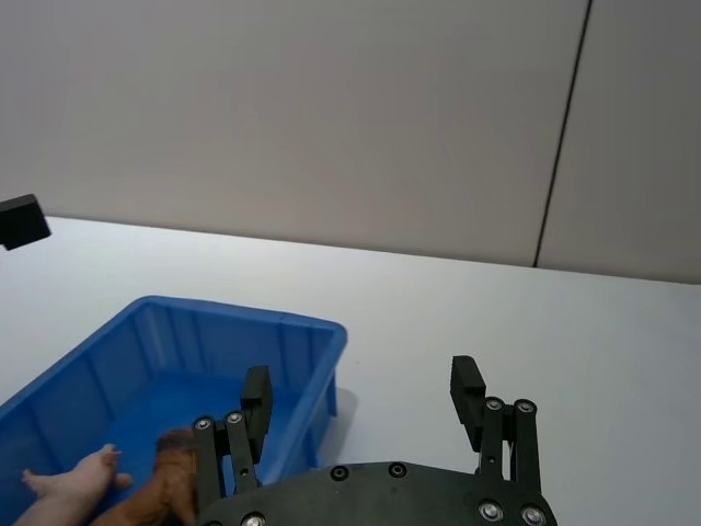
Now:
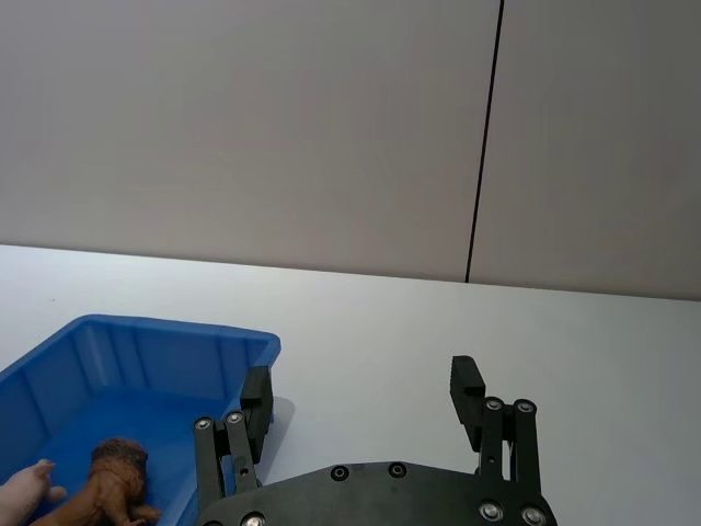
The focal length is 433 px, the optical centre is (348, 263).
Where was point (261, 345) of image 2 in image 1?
[326, 335]
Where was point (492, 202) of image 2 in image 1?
[571, 180]
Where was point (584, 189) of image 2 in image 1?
[683, 166]
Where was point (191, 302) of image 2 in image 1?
[245, 282]
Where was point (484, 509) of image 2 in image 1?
on the gripper
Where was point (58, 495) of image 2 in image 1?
[125, 482]
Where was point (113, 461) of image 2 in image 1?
[178, 455]
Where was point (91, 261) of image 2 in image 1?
[145, 236]
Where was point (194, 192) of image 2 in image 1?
[247, 166]
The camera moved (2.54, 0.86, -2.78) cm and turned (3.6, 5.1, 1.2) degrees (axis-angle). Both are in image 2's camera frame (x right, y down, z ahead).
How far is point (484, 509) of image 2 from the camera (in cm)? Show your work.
In image 1: it moves with the camera, so can't triangulate
Depth by eye ≈ 10.2 cm
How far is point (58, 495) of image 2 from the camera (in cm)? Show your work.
In image 1: (125, 482)
Lens distortion: small
Without the rotation = (125, 482) rotated by (-3.6, -5.1, -1.2) degrees = (70, 536)
Disparity in y = 536 − 495 = 41 px
Pixels from centre = 536 − 263 = 273 px
Depth = (focal length × move down − pixels from centre × move ahead) ÷ disparity = (433 × 0.86 − 273 × (-2.78)) ÷ 41 = (372.38 − (-758.94)) ÷ 41 = 1131.32 ÷ 41 = 27.6 cm
